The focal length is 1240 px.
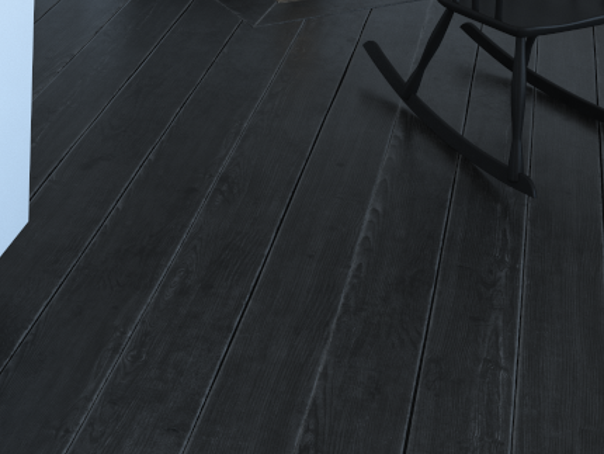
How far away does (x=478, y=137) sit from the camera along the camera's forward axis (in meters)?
3.09

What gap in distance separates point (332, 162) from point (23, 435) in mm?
1066

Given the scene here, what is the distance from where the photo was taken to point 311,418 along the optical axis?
218cm

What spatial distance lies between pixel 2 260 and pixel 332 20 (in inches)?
58.3

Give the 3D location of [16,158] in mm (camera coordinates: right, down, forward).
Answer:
(-501, -124, 2246)

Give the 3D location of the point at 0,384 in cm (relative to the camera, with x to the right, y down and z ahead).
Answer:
(-49, 25, 219)

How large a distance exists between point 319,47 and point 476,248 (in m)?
1.02

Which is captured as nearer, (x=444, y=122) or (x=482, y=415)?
(x=482, y=415)

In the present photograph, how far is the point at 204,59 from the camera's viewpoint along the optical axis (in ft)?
10.9

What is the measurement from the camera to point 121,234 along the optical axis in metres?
2.59

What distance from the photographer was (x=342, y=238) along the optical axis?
2.65 metres

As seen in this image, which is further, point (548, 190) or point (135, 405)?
point (548, 190)

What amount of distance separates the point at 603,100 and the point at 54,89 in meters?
1.45

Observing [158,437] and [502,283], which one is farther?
[502,283]

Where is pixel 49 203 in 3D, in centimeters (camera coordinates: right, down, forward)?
(-52, -5, 267)

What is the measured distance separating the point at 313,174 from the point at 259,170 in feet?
0.41

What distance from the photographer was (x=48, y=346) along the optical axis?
2.28 metres

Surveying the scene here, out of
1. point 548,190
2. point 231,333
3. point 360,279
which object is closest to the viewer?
point 231,333

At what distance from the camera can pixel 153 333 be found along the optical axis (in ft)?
7.65

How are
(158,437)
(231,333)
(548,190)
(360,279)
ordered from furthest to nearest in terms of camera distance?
(548,190)
(360,279)
(231,333)
(158,437)

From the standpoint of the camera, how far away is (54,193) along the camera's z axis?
2.70m

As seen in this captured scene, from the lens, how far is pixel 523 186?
2.81 meters

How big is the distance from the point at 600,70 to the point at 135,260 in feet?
5.32
